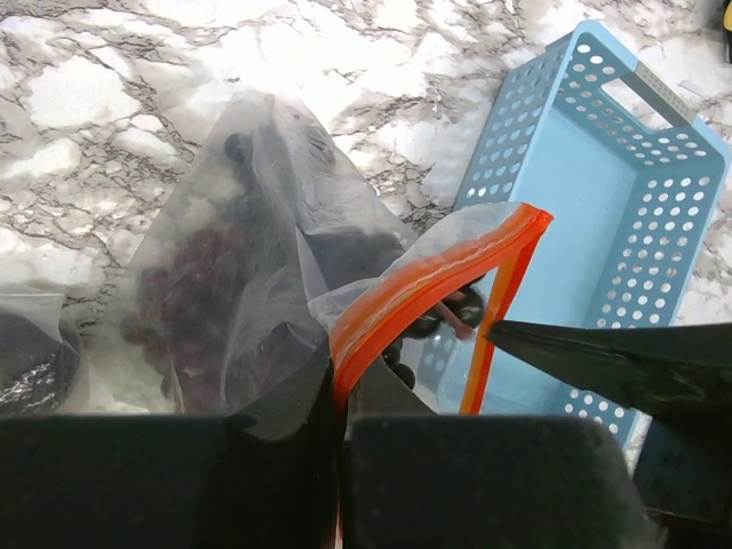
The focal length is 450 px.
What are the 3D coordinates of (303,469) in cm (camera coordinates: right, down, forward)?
(-0.7, 2.1, 4.9)

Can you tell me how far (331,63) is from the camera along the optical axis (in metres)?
0.327

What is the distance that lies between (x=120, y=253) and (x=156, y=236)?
0.079ft

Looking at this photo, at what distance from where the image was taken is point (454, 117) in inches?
14.70

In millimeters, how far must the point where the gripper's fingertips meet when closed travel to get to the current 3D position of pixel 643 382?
110

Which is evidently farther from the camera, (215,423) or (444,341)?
(444,341)

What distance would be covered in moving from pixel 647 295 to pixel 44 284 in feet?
1.579

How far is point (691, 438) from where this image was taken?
0.532 feet

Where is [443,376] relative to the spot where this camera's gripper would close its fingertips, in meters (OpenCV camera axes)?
(0.062, 0.054, 0.189)

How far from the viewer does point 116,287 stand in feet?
0.942

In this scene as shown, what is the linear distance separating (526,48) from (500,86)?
46 mm

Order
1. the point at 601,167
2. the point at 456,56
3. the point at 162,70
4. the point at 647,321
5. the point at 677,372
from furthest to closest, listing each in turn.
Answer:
the point at 601,167, the point at 647,321, the point at 456,56, the point at 162,70, the point at 677,372

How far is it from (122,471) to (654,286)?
0.475 metres

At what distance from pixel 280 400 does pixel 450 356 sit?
26.5cm

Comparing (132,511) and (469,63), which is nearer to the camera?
(132,511)

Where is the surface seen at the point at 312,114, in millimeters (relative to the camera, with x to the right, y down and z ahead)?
(-42, -121, 326)

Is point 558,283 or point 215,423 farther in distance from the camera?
point 558,283

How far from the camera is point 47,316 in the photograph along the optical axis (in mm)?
269

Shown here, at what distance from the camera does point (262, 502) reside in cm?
4.4

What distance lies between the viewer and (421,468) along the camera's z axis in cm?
3.1

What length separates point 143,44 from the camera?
0.914ft

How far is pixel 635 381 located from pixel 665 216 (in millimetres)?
332

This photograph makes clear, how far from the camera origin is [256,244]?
321 millimetres

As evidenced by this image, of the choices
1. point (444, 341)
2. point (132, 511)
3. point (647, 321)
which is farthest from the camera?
point (647, 321)

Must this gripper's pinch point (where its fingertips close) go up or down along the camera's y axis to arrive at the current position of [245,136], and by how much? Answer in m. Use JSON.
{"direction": "up", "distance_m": 0.118}

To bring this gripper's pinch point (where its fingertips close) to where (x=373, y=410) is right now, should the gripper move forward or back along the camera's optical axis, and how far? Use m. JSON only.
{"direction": "back", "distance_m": 0.070}

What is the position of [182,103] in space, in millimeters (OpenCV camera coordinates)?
(-123, -116, 291)
